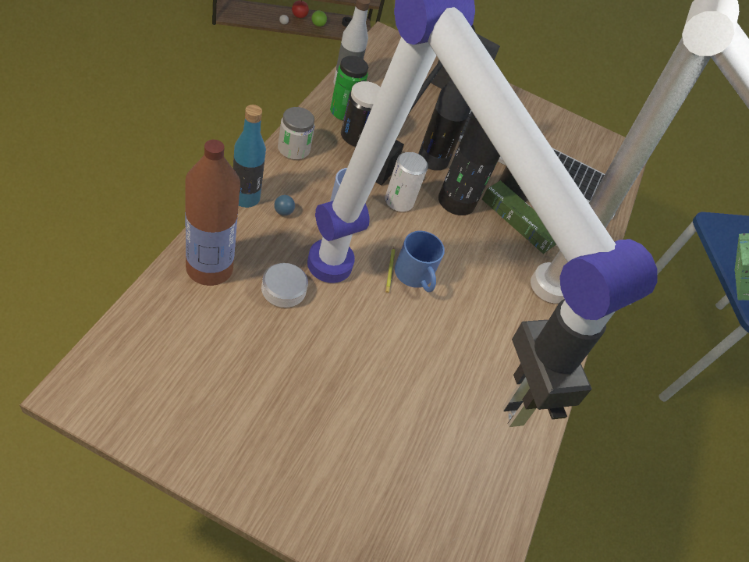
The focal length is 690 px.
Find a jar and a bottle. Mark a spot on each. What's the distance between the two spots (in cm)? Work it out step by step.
Jar: pixel (346, 82), depth ≈ 155.4 cm
Bottle: pixel (445, 128), depth ≈ 151.1 cm
Gap across the image ≈ 24.6 cm
Depth gap = 155.4 - 151.1 = 4.3 cm
Distance = √(gap across the image² + depth gap²) = √(24.6² + 4.3²) = 25.0 cm
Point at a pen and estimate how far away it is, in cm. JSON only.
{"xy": [390, 270], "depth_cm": 139.5}
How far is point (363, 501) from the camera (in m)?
1.110
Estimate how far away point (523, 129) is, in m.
0.781
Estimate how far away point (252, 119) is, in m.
1.257
